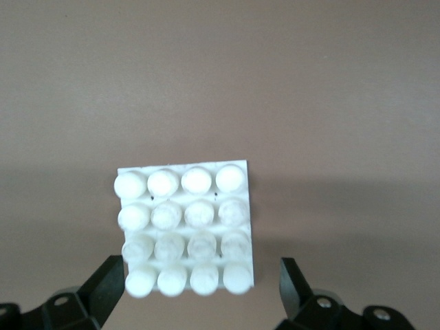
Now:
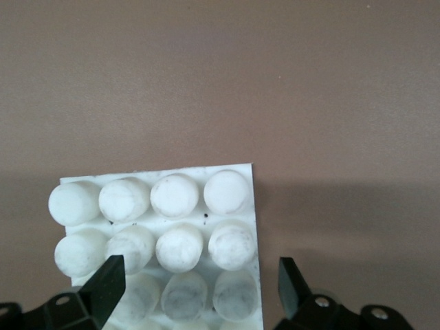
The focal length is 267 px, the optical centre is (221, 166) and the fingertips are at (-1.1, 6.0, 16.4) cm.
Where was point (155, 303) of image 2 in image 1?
[182, 252]
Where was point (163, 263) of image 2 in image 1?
[189, 223]
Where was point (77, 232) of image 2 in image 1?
[131, 204]
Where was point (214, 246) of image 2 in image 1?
[222, 213]
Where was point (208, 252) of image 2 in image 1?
[218, 217]
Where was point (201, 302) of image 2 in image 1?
[213, 248]
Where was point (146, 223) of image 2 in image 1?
[176, 199]
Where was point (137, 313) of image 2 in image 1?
[172, 255]
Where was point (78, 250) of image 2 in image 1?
[134, 215]
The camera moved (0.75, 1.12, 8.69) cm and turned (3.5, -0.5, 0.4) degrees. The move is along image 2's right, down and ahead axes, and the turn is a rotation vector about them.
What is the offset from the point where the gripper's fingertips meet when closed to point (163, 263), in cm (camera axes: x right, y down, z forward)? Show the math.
Same point in image 1: (189, 223)
Lens distortion: small
Without the rotation = (189, 223) rotated by (-3.5, 0.5, -0.4) degrees = (191, 240)
Shift in x = 191 - 163 = 28 px
Pixels from centre = 191 - 221 = -30 px
Depth = (focal length * move right - pixels from centre * move ahead) / shift = (267 * 0.75 - (-30) * 8.69) / 28 = (200.25 - (-260.7)) / 28 = 460.95 / 28 = 16.5 cm
Right of the camera = (x - centre x) * depth / focal length = (163 - 221) * 16.5 / 267 = -3.6 cm
Down from the camera = (y - centre y) * depth / focal length = (263 - 166) * 16.5 / 267 = 6.0 cm
Offset = (right, down, depth) - fingertips = (-3.6, 6.0, 16.5) - (-1.1, 6.0, 16.4) = (-2.5, 0.0, 0.1) cm
Between the fingers? maybe
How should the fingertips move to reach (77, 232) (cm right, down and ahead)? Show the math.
Same point in image 1: (131, 204)
Lens distortion: small
Without the rotation = (131, 204) rotated by (-3.5, 0.5, -0.4) degrees = (133, 221)
Shift in x = 133 - 77 = 56 px
Pixels from centre = 133 - 221 = -88 px
Depth = (focal length * move right - pixels from centre * move ahead) / shift = (267 * 0.75 - (-88) * 8.69) / 56 = (200.25 - (-764.72)) / 56 = 964.97 / 56 = 17.2 cm
Right of the camera = (x - centre x) * depth / focal length = (77 - 221) * 17.2 / 267 = -9.3 cm
Down from the camera = (y - centre y) * depth / focal length = (232 - 166) * 17.2 / 267 = 4.3 cm
Offset = (right, down, depth) - fingertips = (-9.3, 4.3, 17.2) - (-1.1, 6.0, 16.4) = (-8.2, -1.7, 0.8) cm
Between the fingers? no
